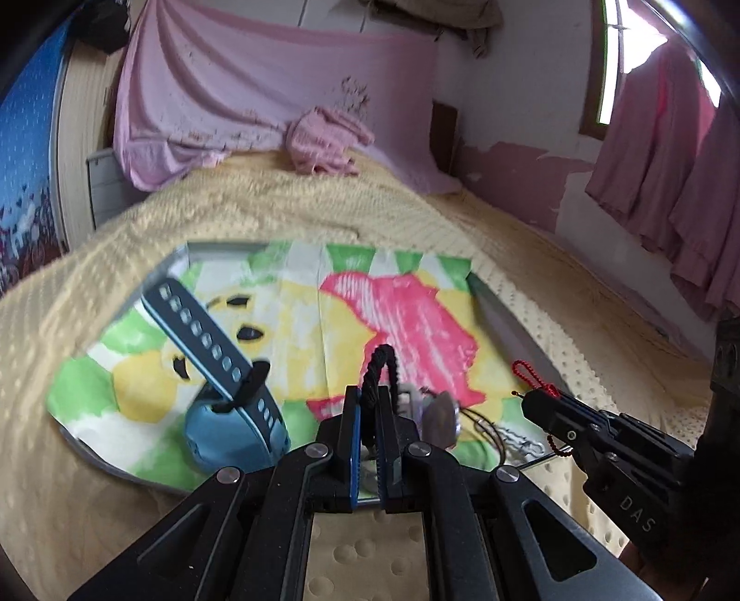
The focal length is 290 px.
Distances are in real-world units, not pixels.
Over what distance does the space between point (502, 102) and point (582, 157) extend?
0.61 metres

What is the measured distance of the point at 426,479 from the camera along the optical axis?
66 millimetres

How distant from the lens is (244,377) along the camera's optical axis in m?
0.10

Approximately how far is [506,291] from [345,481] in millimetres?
390

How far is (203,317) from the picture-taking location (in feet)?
0.30

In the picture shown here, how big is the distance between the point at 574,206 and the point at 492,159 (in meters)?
0.58

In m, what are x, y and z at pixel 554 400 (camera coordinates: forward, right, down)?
(0.122, 0.099, 0.041)

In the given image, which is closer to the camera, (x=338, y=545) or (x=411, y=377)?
(x=338, y=545)

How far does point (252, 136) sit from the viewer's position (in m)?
0.89

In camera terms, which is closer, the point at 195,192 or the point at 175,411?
the point at 175,411

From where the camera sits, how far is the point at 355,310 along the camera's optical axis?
0.27 m

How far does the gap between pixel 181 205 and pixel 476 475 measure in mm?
609

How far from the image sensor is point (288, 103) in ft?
3.35

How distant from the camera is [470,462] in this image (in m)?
0.16

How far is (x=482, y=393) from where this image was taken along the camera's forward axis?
21.3 cm

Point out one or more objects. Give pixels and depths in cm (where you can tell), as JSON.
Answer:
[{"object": "crumpled pink cloth", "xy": [323, 143], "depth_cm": 87.7}, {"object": "red cord", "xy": [531, 376]}, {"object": "metal tray", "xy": [514, 324], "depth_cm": 26.3}, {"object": "black braided loop bracelet", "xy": [382, 365]}, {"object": "blue watch", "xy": [222, 370], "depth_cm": 9.2}]

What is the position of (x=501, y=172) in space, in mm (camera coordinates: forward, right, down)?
(1165, 681, -750)

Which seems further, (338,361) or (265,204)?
(265,204)
